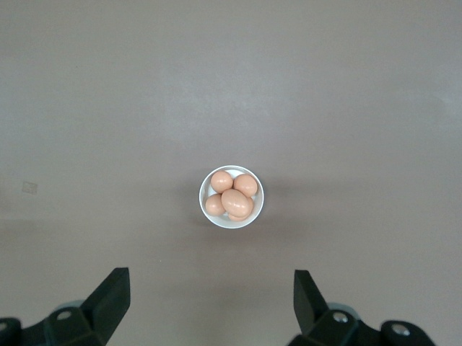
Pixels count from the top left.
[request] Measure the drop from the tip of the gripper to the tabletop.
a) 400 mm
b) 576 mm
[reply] a) 400 mm
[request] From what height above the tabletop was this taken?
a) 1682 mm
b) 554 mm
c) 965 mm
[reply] b) 554 mm
